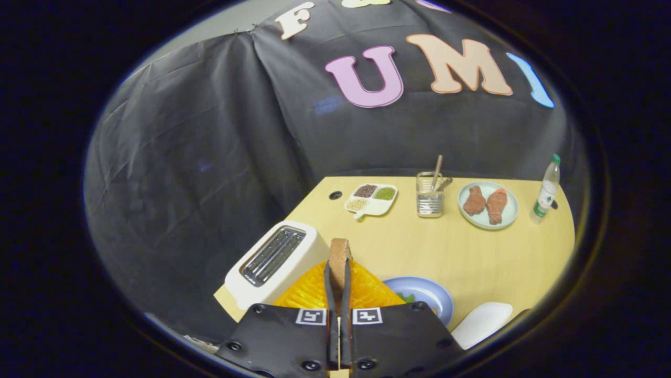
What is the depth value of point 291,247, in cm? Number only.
26.1

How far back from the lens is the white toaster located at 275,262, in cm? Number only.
23.6

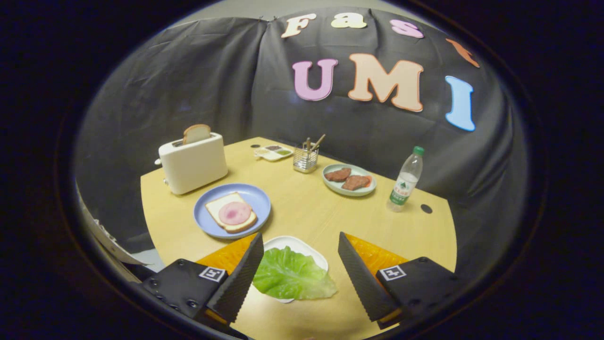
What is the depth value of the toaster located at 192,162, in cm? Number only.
37.3

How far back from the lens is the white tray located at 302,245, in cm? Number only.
30.2

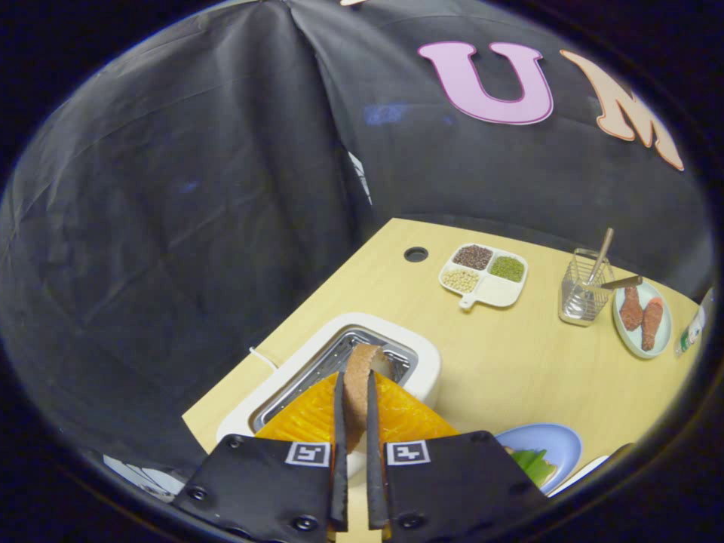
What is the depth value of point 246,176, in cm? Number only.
49.8

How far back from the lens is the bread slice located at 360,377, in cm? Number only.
13.0

